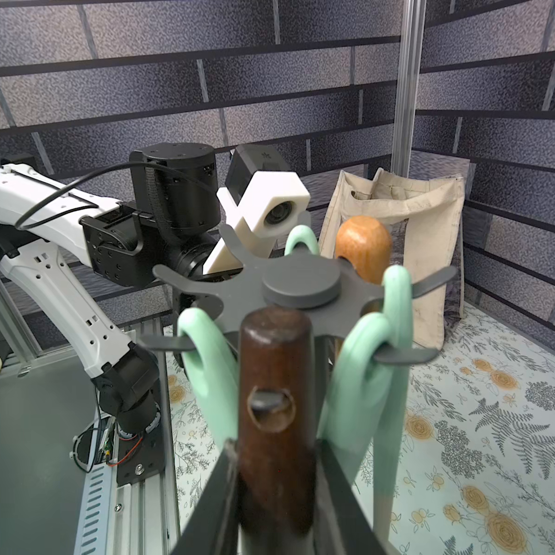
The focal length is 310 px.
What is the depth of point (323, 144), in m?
0.788
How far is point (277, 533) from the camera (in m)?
0.078
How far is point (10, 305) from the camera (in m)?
0.643
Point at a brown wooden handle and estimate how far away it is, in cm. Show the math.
Position in the image: (278, 419)
Opposite edges: (239, 429), (315, 429)
Span in the image = 315 − 239 = 76 px
Actual span ≈ 2.0 cm
Depth = focal length × actual span ÷ span in the image = 310 × 2.0 ÷ 76 = 8.2 cm
